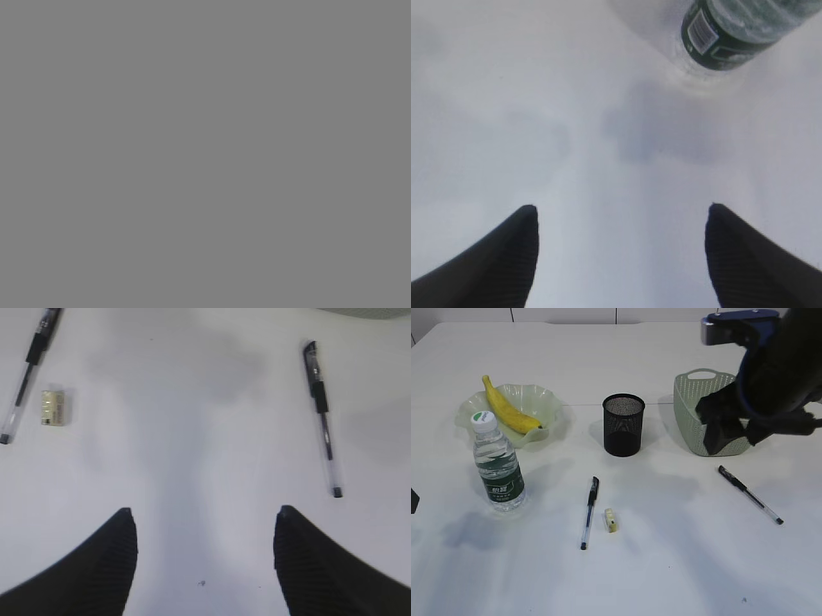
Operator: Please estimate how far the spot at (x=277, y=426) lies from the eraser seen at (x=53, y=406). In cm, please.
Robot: Roughly 21.2 centimetres in a straight line.
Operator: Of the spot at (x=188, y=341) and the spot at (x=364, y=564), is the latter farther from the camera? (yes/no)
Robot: No.
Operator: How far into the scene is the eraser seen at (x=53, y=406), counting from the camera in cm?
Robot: About 29.2 centimetres from the camera.
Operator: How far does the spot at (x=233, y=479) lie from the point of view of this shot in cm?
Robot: Roughly 31.3 centimetres.
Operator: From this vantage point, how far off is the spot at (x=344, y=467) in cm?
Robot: About 31.1 centimetres.
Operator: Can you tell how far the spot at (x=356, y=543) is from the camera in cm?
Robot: That's 31.4 centimetres.
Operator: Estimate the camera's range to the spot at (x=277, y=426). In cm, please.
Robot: 31.1 centimetres.
